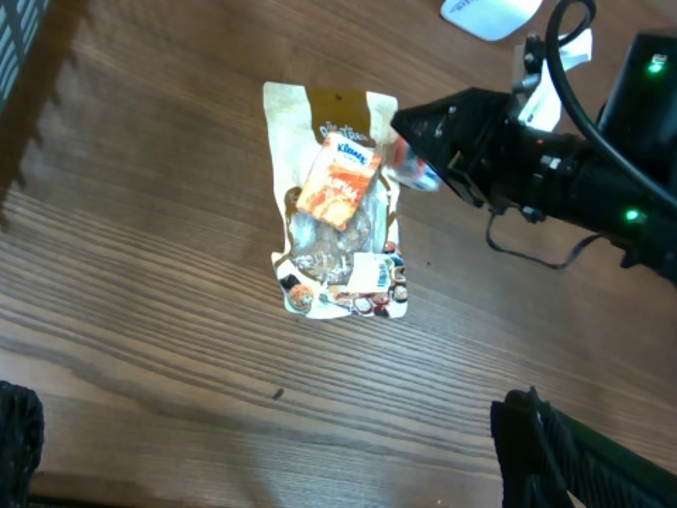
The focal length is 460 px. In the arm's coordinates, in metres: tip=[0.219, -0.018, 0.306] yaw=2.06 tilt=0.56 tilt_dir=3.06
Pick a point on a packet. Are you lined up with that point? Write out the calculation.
Packet: pixel (340, 263)
Spot straight below the gripper: (150, 294)
Gap right in the image ~ 0.172 m
Gap up in the image ~ 0.030 m
Image right, in the arm's axes = (cos(yaw), sin(yaw)) = (cos(2.06), sin(2.06)) = (-0.470, 0.883)
Image up, in the arm's axes = (-sin(yaw), cos(yaw)) = (-0.883, -0.470)
Move = gap right * image right + gap up * image up = 0.172 * (-0.470, 0.883) + 0.030 * (-0.883, -0.470) = (-0.107, 0.138) m
Target = tip + move = (0.219, -0.018) + (-0.107, 0.138) = (0.112, 0.120) m
Distance to move = sqrt((-0.107)**2 + 0.138**2) = 0.175 m
Lined up (within 0.02 m)? 0.175 >= 0.02, so no
